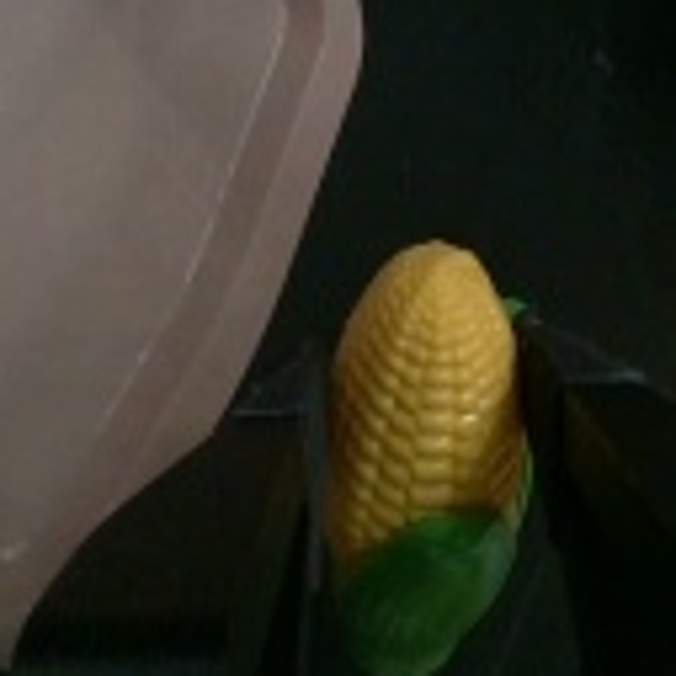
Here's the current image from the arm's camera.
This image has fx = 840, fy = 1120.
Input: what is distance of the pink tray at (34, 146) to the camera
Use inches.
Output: Estimated at 8.5 in.
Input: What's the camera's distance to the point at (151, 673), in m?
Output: The depth is 0.074 m.
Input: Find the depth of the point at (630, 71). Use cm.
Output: I'd estimate 33.9 cm.
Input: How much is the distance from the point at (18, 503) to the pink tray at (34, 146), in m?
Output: 0.068 m or so.
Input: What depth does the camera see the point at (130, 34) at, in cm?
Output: 22.6 cm from the camera.
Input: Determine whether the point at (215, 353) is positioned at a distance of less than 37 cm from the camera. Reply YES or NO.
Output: YES
